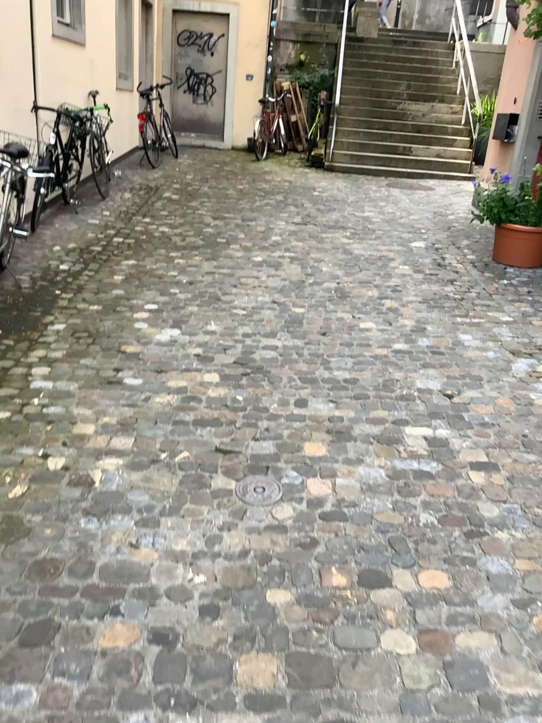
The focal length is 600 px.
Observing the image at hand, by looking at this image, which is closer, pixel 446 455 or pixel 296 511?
pixel 296 511

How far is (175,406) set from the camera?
2.94 meters

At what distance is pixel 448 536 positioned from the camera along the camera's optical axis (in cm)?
219

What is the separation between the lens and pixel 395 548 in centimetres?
213

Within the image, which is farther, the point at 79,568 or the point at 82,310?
the point at 82,310

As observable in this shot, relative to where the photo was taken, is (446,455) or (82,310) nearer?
(446,455)

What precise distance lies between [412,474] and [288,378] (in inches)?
37.4

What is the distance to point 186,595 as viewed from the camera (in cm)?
191

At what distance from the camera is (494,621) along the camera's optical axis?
1867mm

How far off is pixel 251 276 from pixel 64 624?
3.29m

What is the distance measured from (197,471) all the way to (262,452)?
1.01 ft

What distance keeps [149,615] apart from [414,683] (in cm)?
79

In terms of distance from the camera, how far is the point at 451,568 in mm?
2059

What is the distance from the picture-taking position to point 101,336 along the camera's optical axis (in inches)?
143

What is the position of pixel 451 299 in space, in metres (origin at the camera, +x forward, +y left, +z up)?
(4.49, -1.35, 0.40)

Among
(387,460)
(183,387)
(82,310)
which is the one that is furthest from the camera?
(82,310)

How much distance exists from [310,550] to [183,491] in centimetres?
57

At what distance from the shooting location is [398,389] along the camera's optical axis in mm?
3209

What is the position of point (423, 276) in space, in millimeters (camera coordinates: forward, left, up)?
(4953, -1259, 630)

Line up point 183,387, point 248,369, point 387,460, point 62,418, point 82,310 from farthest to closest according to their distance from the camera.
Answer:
point 82,310
point 248,369
point 183,387
point 62,418
point 387,460

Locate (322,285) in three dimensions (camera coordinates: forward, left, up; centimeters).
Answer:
(463, -40, 52)

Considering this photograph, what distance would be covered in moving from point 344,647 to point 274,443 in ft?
3.47

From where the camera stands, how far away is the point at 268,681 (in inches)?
65.1
